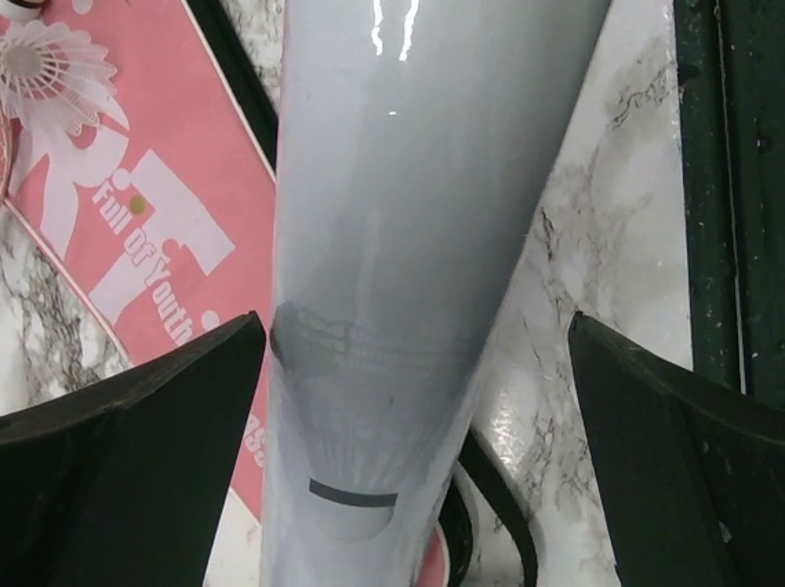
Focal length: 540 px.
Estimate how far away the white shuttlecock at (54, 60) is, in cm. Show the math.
Actual size ≈ 6.4 cm
Edges: (47, 127), (59, 24)
Apparent size = √((59 - 47)² + (127 - 24)²) = 104 px
Distance = focal length · actual size / apparent size = 540 · 6.4 / 104 = 33.2 cm
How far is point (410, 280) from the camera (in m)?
0.110
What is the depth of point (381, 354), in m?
0.120
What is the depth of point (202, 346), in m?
0.119
